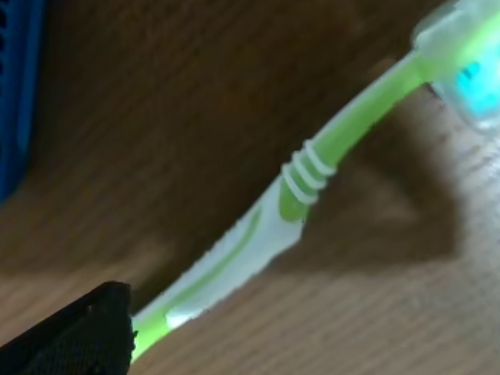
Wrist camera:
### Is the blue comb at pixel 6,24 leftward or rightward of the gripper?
left

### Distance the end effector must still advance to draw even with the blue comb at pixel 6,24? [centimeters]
1.7 centimeters

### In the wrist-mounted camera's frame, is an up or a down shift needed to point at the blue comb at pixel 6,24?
up

